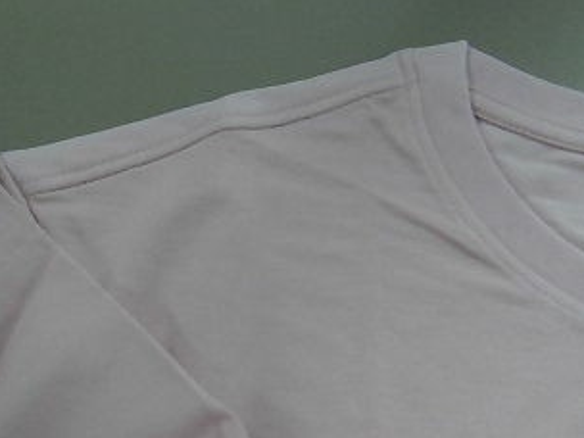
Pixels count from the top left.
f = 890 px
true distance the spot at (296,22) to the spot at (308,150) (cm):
5.2
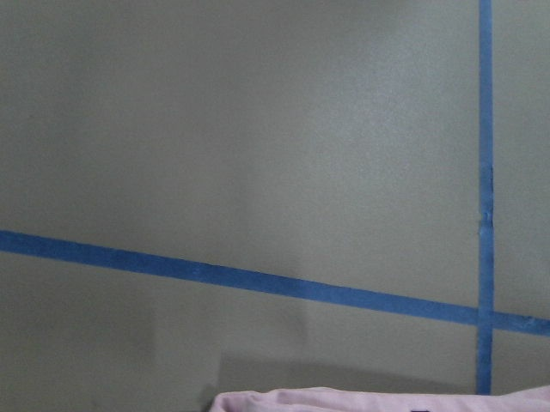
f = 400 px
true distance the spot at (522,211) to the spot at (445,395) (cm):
12.3
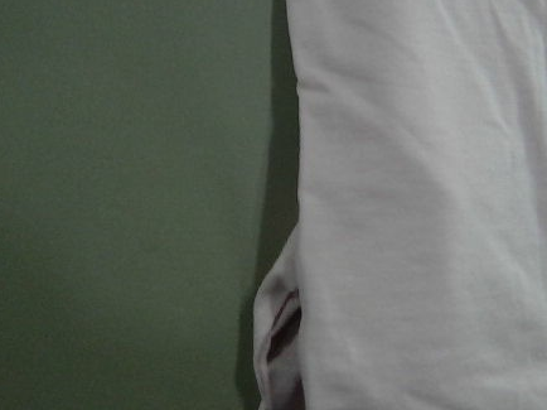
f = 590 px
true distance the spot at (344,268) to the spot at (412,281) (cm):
2.0
